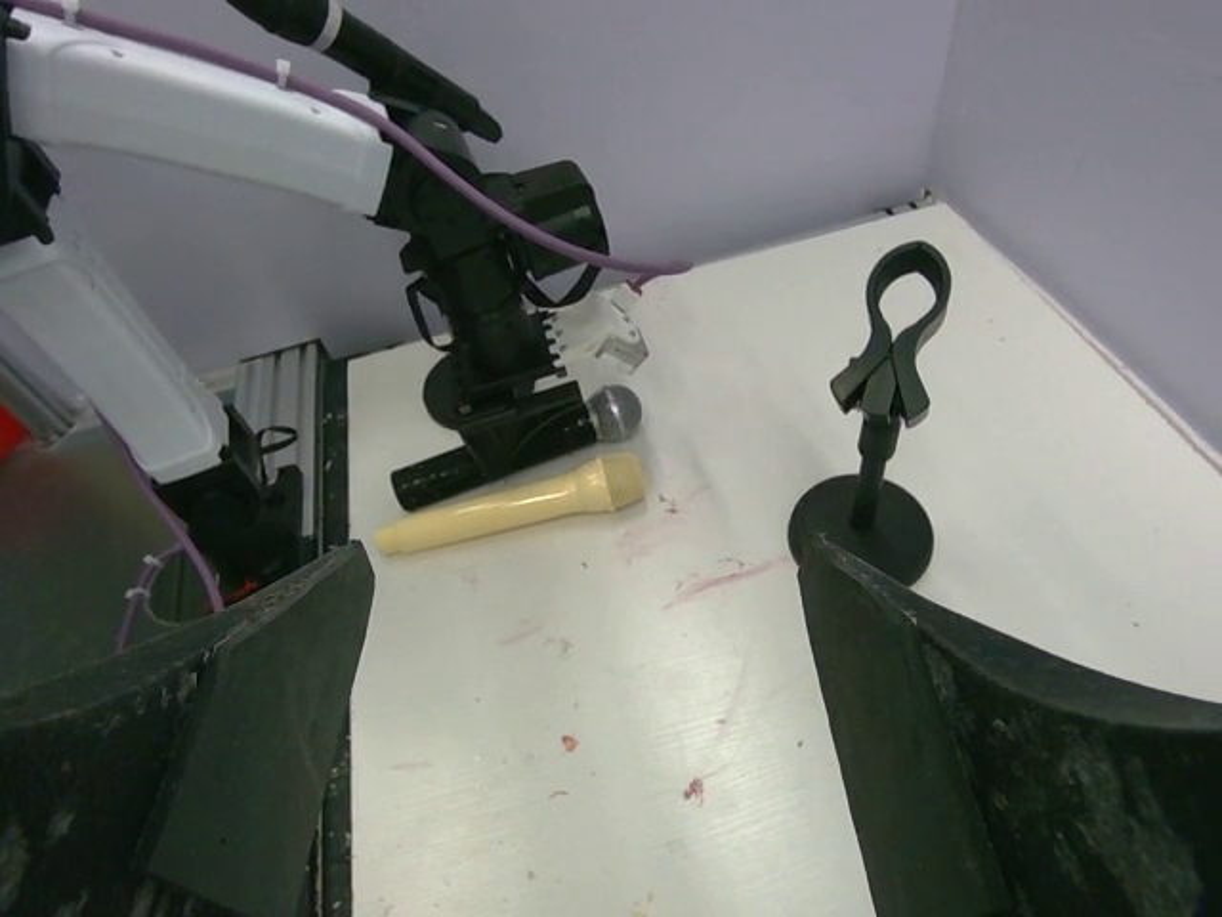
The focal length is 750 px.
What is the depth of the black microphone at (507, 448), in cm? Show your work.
Actual size ≈ 22.9 cm
Opposite edges: (394, 487), (640, 404)
Size in pixels = √((640 - 394)² + (487 - 404)²) = 260 px
Depth = focal length × actual size / size in pixels = 750 × 22.9 / 260 = 66.1 cm
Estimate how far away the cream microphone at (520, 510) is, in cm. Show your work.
Actual size ≈ 23.1 cm
Opposite edges: (383, 552), (643, 473)
Size in pixels = √((643 - 383)² + (552 - 473)²) = 272 px
Depth = focal length × actual size / size in pixels = 750 × 23.1 / 272 = 63.7 cm
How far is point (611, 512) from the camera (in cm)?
64.9
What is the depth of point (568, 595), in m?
0.604
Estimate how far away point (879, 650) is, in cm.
10.6
